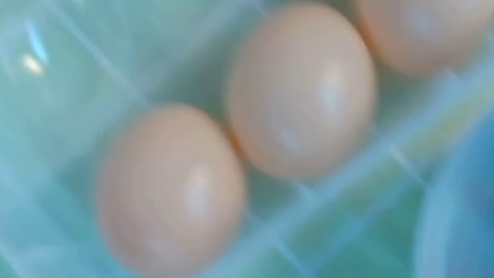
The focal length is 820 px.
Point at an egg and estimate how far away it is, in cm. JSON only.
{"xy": [172, 184], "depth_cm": 22.3}
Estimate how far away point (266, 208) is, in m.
0.27
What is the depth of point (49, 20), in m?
0.27
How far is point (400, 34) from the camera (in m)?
0.24
